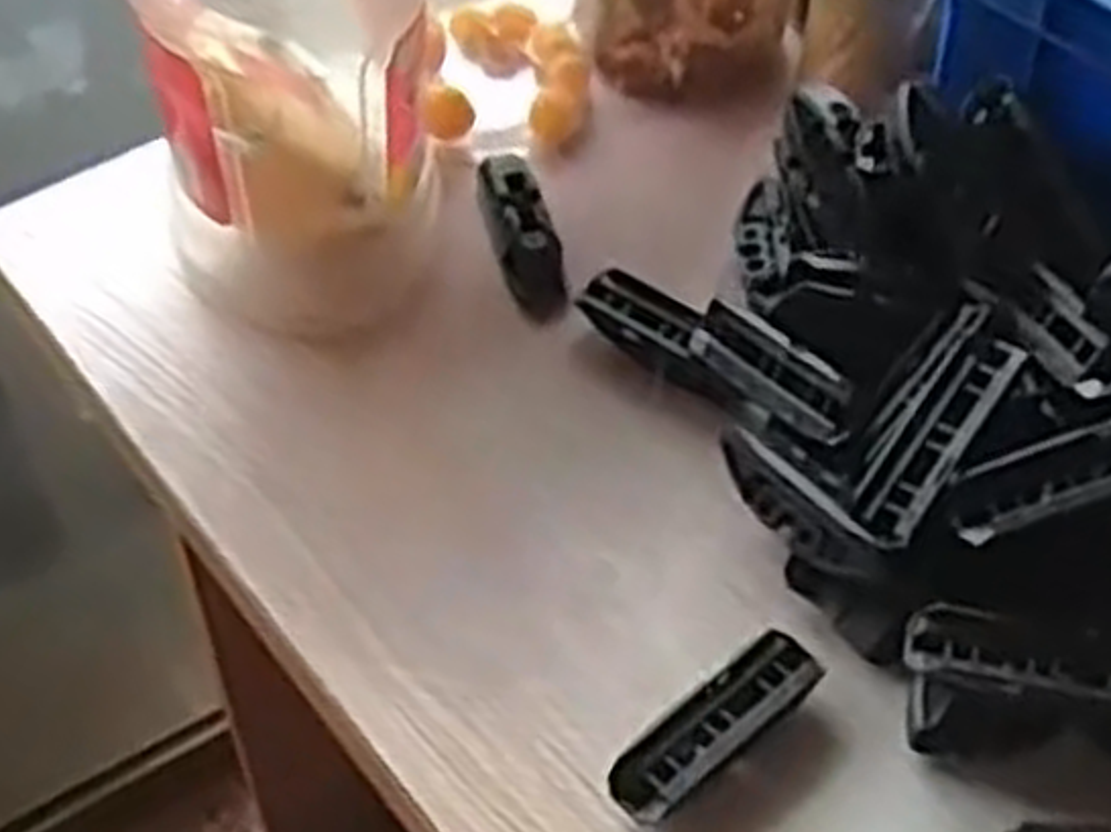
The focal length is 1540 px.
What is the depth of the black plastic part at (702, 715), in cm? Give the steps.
Edge pixels: (618, 806), (804, 648)
Physical span ≈ 6.9 cm
Apparent span = √((804 − 618)² + (806 − 648)²) = 244 px
Distance = focal length × physical span / apparent span = 1540 × 6.9 / 244 = 43.5 cm
